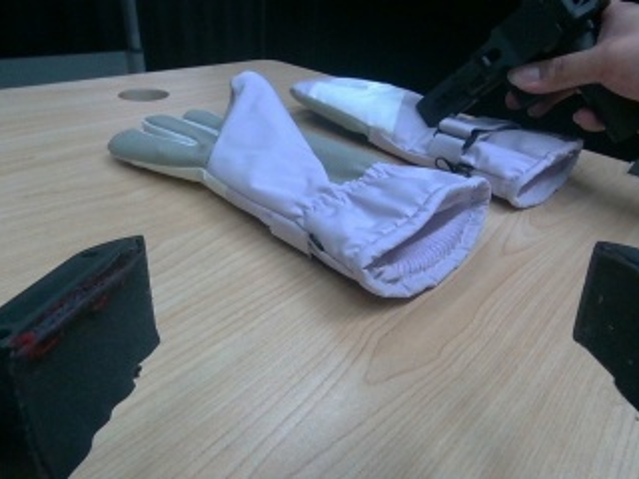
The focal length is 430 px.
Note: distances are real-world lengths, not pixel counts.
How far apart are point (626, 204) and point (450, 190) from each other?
0.198 metres

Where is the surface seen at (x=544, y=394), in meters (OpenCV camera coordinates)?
(0.085, 0.059, 0.162)

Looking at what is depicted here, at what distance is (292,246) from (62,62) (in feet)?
2.721

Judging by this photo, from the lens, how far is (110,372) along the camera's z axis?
0.240ft

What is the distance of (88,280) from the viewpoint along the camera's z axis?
0.226 ft

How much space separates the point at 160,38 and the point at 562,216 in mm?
853

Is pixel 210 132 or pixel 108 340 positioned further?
pixel 210 132

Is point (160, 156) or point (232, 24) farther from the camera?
point (232, 24)

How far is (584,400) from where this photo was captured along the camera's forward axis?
16.2cm

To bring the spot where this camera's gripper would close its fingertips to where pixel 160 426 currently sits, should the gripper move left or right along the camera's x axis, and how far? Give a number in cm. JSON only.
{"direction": "left", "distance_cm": 6.2}

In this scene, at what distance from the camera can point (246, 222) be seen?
0.824 feet

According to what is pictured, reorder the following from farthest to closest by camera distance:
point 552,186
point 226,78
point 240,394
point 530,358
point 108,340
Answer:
point 226,78 > point 552,186 > point 530,358 > point 240,394 > point 108,340

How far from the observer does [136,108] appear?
41.0 centimetres

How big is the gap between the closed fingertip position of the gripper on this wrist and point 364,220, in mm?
87

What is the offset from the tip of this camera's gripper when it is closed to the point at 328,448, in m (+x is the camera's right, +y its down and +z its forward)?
(-0.008, 0.060, 0.025)

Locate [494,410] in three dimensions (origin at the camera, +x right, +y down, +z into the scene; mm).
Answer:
(63, 61, 154)

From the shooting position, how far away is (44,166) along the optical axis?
0.952ft

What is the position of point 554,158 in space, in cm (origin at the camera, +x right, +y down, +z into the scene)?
(16.0, -5.5, 29.2)

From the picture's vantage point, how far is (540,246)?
253mm

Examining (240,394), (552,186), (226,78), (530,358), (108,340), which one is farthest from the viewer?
(226,78)

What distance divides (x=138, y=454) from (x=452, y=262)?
16.1cm

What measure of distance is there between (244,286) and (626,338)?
0.502 feet

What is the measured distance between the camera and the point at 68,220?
0.779ft

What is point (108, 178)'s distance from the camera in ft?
0.929

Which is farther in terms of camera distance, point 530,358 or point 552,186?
point 552,186

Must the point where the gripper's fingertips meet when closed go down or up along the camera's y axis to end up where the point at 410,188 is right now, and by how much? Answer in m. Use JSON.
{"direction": "up", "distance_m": 0.030}

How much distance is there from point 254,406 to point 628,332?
0.368ft
